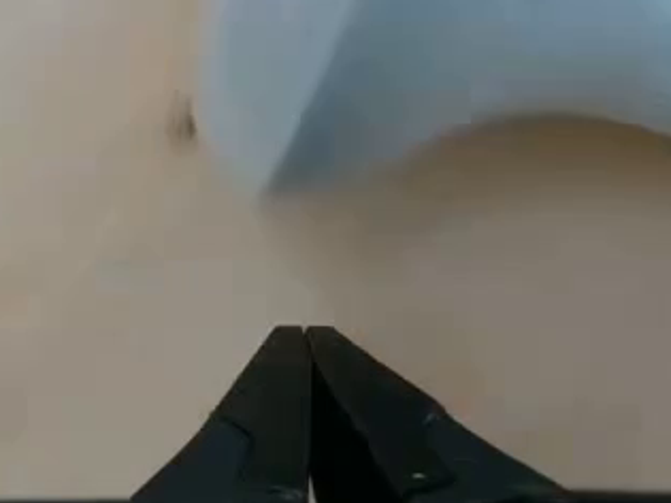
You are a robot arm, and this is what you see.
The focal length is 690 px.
quick check: point <101, 267> or point <444, 124> closer to cam?
Answer: point <444, 124>
From this vantage point, how far off is point <537, 450>?
Answer: 13.9 cm
Checking: how far is point <352, 331> from my camera right now?
Answer: 14.4 cm
